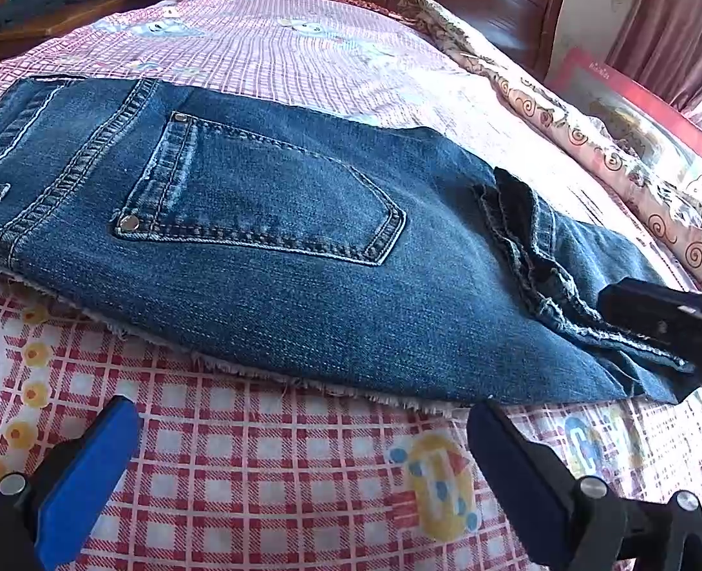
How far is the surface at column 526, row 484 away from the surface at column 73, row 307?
roughly 14 centimetres
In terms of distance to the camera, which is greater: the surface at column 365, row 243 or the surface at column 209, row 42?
the surface at column 209, row 42
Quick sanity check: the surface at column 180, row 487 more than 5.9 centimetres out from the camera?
yes
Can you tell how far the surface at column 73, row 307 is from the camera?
roughly 10 centimetres
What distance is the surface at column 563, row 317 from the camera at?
roughly 21 centimetres
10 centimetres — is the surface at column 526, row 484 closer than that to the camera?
yes
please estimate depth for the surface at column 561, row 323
roughly 20 centimetres
